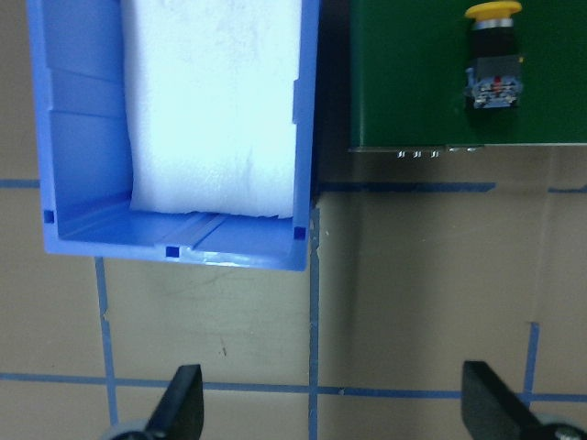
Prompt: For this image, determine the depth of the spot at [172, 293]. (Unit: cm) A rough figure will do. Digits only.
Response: 48

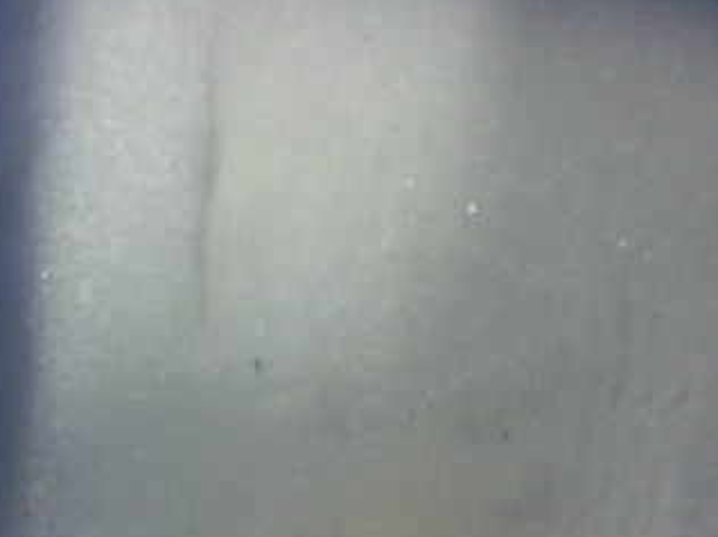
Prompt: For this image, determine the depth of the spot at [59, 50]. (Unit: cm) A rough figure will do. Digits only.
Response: 16

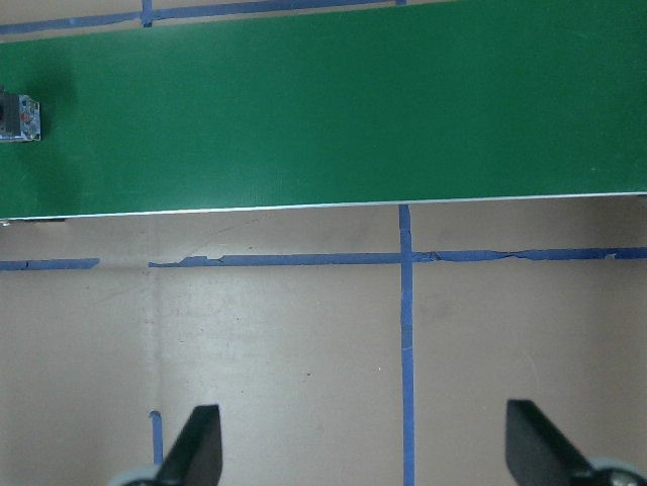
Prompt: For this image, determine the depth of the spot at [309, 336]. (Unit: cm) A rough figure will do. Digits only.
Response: 45

